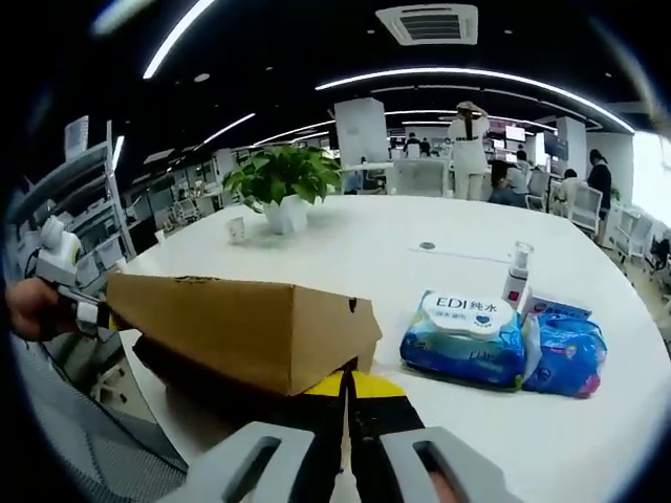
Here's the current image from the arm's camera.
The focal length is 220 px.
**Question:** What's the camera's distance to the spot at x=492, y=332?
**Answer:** 17.9 centimeters, roughly.

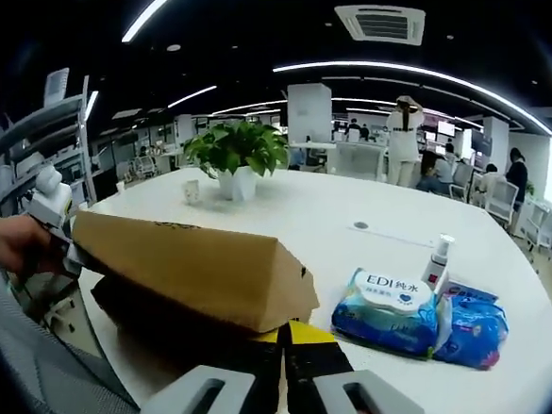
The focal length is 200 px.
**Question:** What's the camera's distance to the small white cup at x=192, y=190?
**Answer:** 73.4 centimeters, roughly.

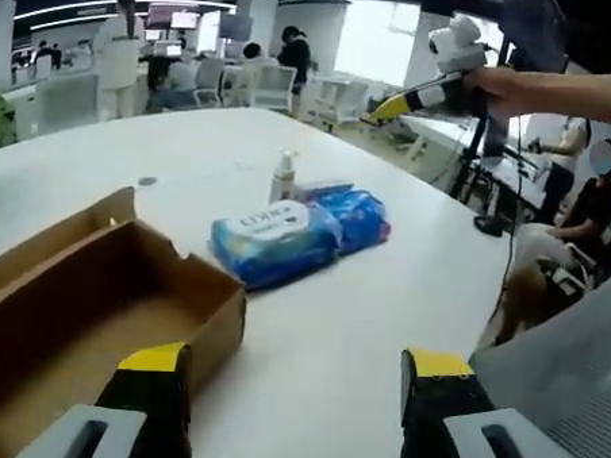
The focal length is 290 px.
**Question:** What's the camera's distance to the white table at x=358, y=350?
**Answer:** 29.6 centimeters, roughly.

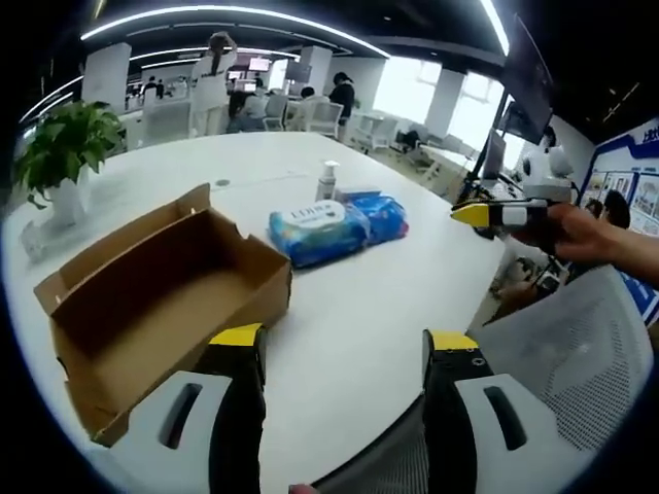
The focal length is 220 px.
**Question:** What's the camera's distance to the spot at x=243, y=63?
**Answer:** 221.7 centimeters, roughly.

